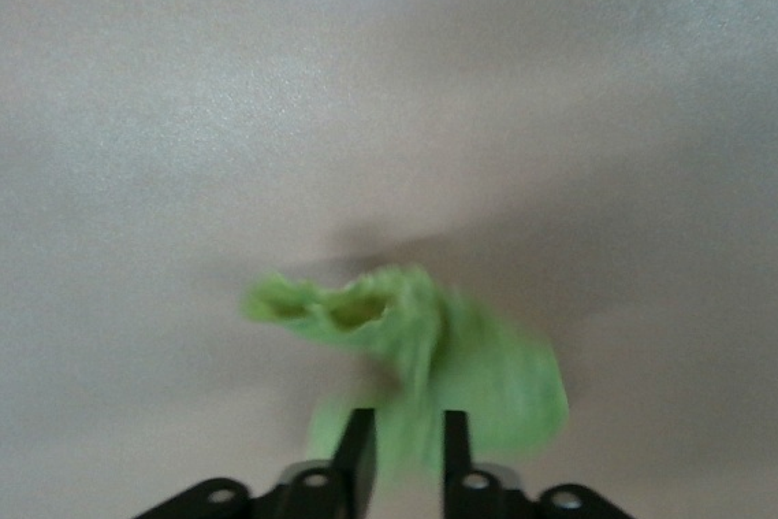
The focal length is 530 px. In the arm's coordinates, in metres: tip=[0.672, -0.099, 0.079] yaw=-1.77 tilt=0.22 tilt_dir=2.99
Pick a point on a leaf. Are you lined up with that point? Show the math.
Leaf: at (412, 345)
Where the gripper would land: (414, 363)
Offset right in the picture ~ -0.001 m
Offset up in the picture ~ 0.009 m
Picture right, in the arm's axes = (cos(yaw), sin(yaw)) = (cos(-1.77), sin(-1.77)) = (-0.198, -0.980)
Picture up, in the arm's axes = (-sin(yaw), cos(yaw)) = (0.980, -0.198)
Move = offset right * picture right + offset up * picture up = -0.001 * (-0.198, -0.980) + 0.009 * (0.980, -0.198) = (0.009, -0.001) m
Goal = tip + move = (0.672, -0.099) + (0.009, -0.001) = (0.681, -0.100) m
Distance to move = sqrt(0.009**2 + (-0.001)**2) = 0.009 m
Lined up (within 0.02 m)? 0.009 < 0.02, so yes
